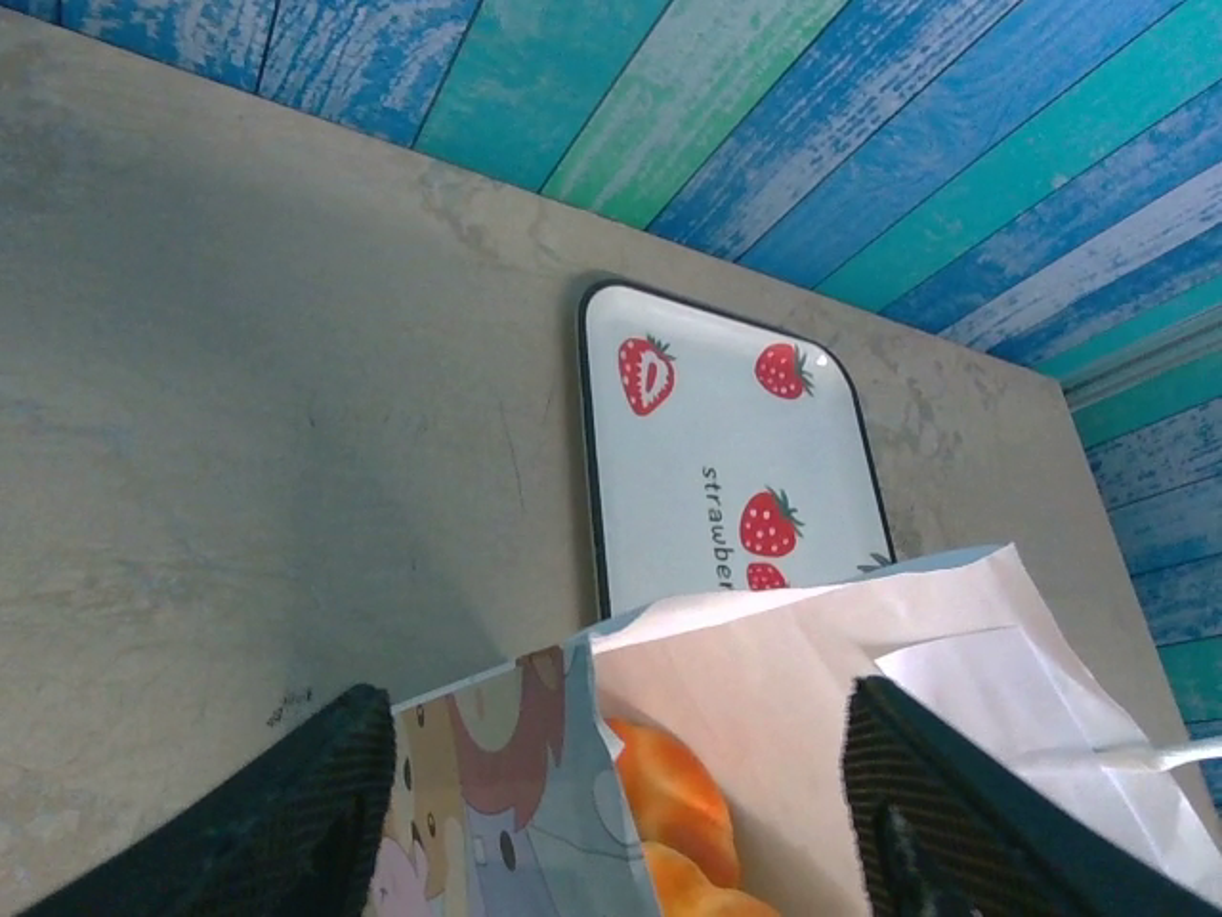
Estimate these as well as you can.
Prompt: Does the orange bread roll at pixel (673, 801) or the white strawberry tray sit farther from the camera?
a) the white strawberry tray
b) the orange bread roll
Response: a

